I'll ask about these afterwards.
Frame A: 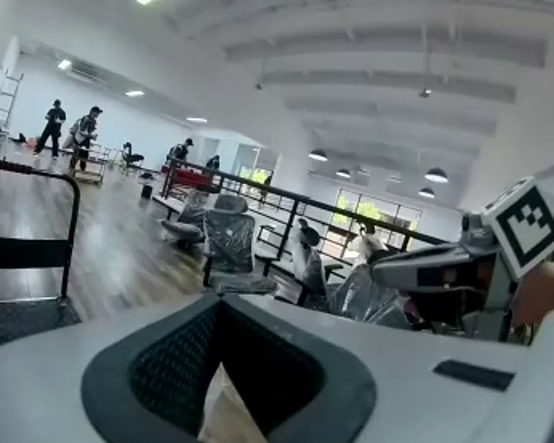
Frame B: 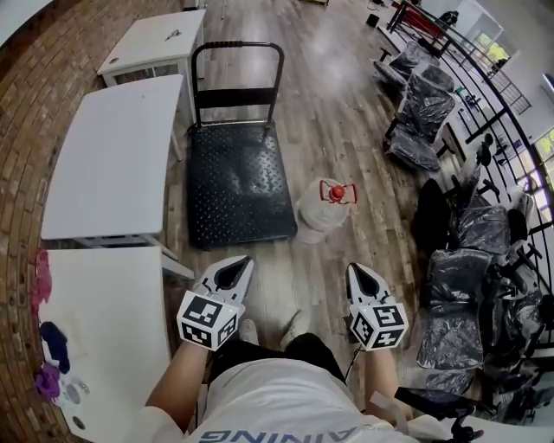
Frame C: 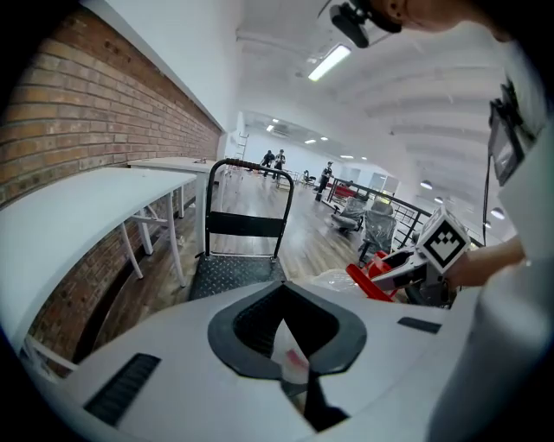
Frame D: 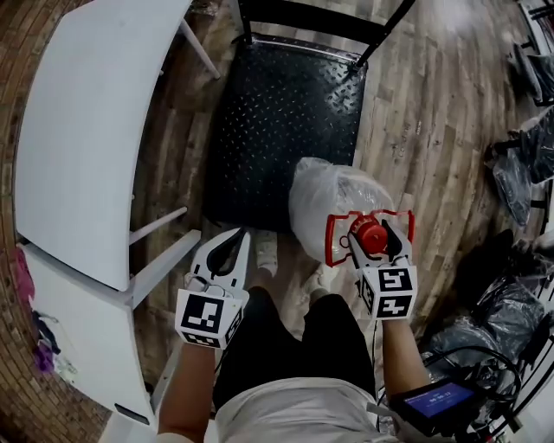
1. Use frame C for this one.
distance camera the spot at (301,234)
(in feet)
That's 6.3ft.
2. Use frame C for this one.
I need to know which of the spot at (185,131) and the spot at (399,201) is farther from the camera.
The spot at (399,201) is deeper.
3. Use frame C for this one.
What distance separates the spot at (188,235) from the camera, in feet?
The camera is 4.0ft from the spot at (188,235).
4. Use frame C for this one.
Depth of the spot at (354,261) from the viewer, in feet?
Somewhere near 5.2ft.
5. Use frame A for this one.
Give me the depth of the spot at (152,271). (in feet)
Depth: 6.5ft.
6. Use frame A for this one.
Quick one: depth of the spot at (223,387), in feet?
That's 3.8ft.
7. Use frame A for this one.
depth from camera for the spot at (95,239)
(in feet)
It's about 6.6ft away.
